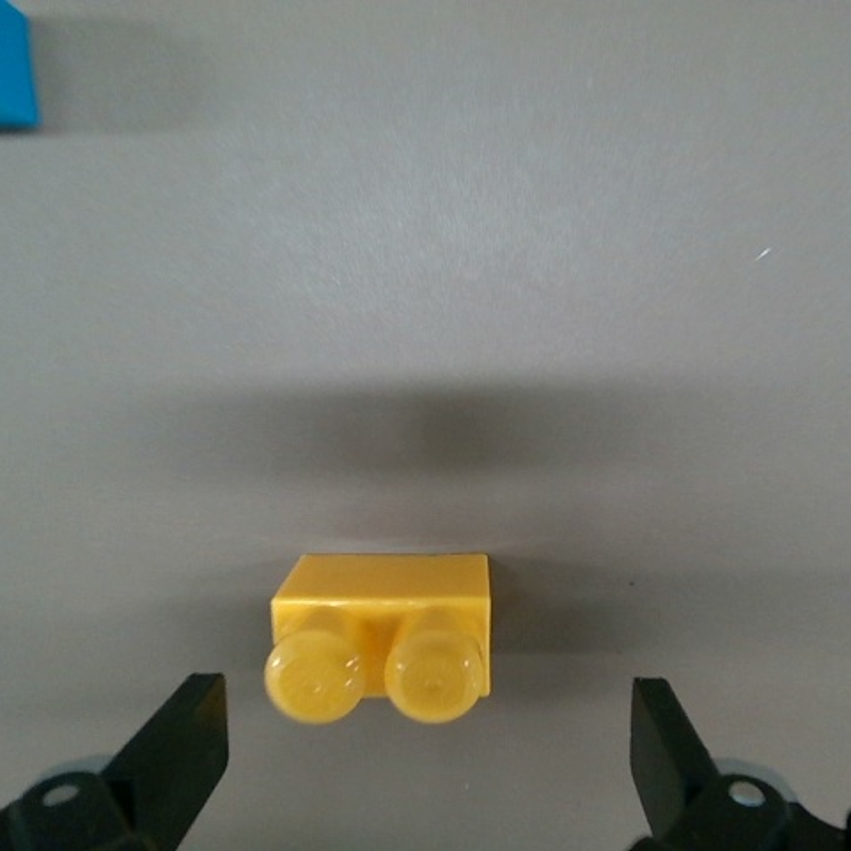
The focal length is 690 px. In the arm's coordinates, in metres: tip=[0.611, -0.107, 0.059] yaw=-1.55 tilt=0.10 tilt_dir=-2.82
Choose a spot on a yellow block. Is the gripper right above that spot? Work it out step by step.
Yellow block: pixel (392, 628)
Going straight down, the gripper lands at: (434, 653)
Offset right in the picture ~ -0.012 m
Offset up in the picture ~ 0.000 m
Picture right, in the arm's axes = (cos(yaw), sin(yaw)) = (cos(-1.55), sin(-1.55)) = (0.021, -1.000)
Picture up, in the arm's axes = (-sin(yaw), cos(yaw)) = (1.000, 0.021)
Move = offset right * picture right + offset up * picture up = -0.012 * (0.021, -1.000) + 0.000 * (1.000, 0.021) = (0.000, 0.012) m
New position = tip + move = (0.611, -0.107) + (0.000, 0.012) = (0.611, -0.095) m
Distance to move = sqrt(0.000**2 + 0.012**2) = 0.012 m
Lined up (within 0.02 m)? 0.012 < 0.02, so yes
